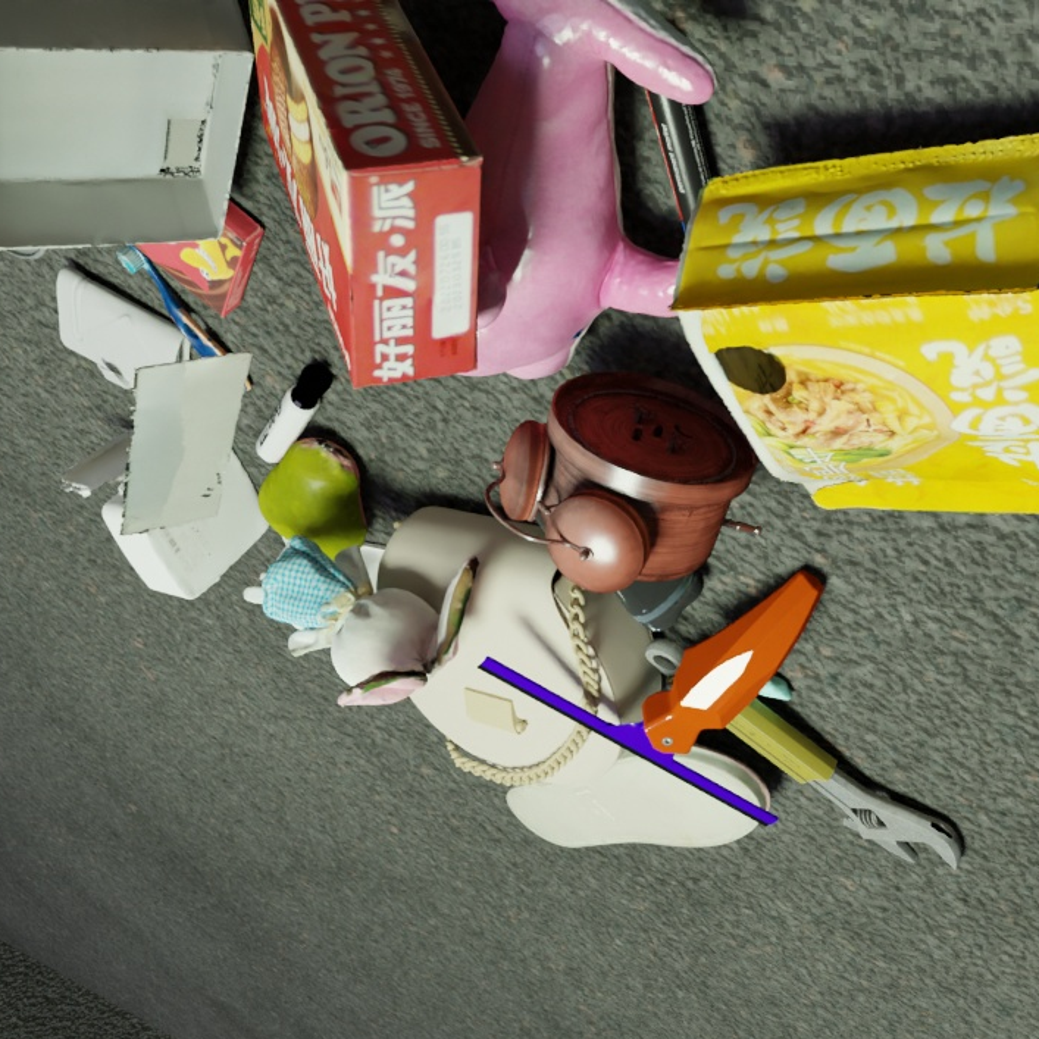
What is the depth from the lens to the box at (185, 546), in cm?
110.8
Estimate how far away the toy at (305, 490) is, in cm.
102.5
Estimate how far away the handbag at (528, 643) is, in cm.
99.2
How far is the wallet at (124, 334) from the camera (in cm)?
103.5
